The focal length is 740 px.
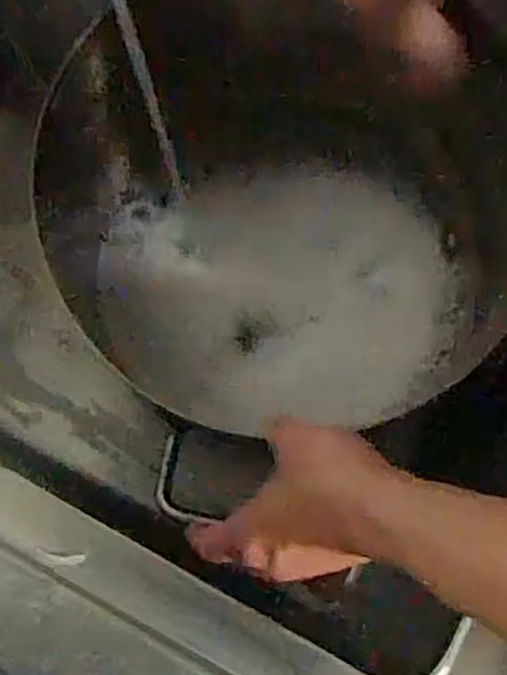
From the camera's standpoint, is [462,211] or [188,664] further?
[462,211]

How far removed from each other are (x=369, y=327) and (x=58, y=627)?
38.4cm

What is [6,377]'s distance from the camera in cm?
63.7

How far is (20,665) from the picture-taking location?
0.310 meters

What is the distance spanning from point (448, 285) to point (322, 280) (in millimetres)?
106

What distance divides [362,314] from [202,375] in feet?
0.478

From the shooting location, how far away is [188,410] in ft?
1.980

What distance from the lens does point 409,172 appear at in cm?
64.8

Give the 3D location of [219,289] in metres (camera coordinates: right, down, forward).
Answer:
(-0.029, -0.041, 0.645)

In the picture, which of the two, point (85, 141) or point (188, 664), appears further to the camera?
point (85, 141)

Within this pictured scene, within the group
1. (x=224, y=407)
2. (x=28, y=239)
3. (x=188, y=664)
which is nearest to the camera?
(x=188, y=664)

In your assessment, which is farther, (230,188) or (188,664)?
(230,188)

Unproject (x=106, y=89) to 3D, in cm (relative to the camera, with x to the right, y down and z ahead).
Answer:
(-12.5, -21.0, 64.0)

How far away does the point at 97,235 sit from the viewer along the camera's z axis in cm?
64.7

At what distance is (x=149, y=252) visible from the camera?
64.7 cm

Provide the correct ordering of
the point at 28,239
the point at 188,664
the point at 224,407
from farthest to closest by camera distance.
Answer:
the point at 28,239
the point at 224,407
the point at 188,664

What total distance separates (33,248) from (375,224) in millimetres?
305

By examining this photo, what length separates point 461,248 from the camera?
629mm

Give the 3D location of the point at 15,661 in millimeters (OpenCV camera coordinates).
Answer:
(-102, 139, 311)

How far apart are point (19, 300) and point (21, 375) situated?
0.070 meters

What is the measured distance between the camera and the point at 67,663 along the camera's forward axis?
0.311m

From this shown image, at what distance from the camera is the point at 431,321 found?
62.3 cm

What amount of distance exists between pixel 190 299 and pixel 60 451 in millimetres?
169
